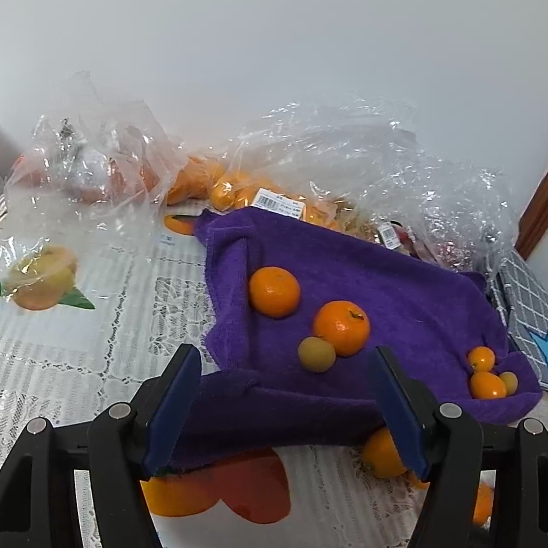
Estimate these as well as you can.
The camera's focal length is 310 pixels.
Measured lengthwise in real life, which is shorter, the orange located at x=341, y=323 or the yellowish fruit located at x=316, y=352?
yellowish fruit
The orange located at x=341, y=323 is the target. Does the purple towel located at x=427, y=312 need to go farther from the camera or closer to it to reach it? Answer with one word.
closer
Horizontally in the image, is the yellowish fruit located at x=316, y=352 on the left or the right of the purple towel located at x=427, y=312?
left
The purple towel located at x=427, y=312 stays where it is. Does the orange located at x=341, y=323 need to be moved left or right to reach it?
right
